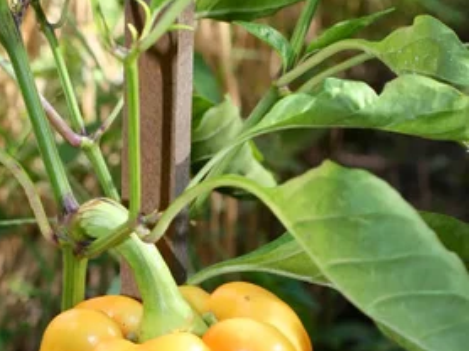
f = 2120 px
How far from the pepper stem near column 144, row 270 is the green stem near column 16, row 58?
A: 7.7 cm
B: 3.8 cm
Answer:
A
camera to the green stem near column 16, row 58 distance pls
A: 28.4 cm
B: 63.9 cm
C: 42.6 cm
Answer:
B
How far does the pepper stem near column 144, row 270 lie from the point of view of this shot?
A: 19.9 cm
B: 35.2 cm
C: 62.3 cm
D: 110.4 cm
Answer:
C
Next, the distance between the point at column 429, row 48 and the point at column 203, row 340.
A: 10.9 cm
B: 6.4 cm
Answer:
A
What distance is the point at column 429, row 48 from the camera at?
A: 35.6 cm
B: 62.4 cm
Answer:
B
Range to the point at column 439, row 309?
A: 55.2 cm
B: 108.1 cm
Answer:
A
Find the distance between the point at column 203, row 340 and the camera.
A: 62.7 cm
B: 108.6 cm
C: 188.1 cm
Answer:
A
